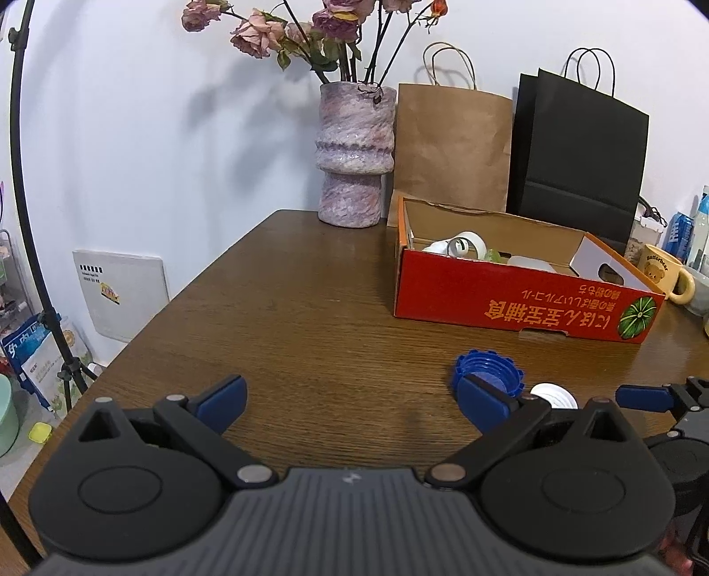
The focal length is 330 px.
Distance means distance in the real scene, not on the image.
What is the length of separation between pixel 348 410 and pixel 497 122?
1.698 ft

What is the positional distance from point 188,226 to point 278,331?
0.567 m

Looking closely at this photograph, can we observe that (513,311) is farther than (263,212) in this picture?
No

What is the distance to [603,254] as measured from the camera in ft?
1.295

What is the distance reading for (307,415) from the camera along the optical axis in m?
0.205

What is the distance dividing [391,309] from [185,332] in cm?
20.0

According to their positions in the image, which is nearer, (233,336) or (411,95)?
(233,336)

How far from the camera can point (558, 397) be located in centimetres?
19.9

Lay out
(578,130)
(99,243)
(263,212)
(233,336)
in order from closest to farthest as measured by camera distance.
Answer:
(233,336), (578,130), (263,212), (99,243)

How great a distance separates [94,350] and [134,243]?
0.615m

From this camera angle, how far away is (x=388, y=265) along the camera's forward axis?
420 millimetres

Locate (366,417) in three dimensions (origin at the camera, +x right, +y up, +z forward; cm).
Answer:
(0.9, -8.0, 20.7)

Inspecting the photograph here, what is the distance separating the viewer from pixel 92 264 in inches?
31.20

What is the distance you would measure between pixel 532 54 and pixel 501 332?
550 millimetres

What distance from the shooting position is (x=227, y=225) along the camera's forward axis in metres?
0.693

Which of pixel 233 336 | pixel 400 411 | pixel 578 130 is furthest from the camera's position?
pixel 578 130

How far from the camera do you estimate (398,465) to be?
0.174m

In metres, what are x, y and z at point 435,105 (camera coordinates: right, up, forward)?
(0.141, 0.323, 0.483)

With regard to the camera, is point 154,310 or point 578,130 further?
point 154,310

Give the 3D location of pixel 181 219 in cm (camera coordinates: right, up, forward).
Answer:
(-40.7, 18.2, 69.9)

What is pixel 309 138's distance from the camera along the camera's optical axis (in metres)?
0.585

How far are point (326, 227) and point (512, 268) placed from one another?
33.7 centimetres

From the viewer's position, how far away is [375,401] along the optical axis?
0.723 feet
